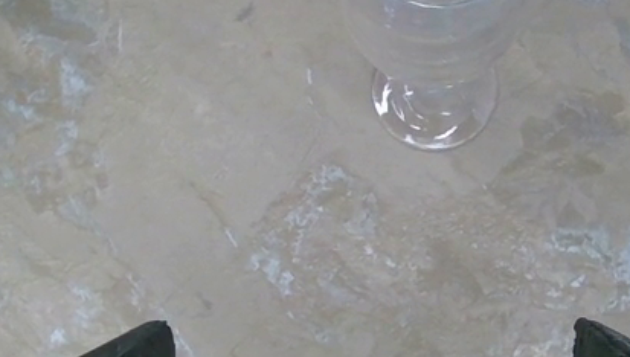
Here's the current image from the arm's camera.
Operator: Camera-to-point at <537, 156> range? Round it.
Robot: 35 cm
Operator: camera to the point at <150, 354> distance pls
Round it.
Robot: 13 cm
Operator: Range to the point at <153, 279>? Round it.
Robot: 37 cm
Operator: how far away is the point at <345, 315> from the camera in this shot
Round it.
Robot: 35 cm
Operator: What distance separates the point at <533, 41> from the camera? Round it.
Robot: 36 cm
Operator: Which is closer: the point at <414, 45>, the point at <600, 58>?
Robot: the point at <414, 45>
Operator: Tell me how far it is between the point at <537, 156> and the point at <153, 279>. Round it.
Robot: 22 cm
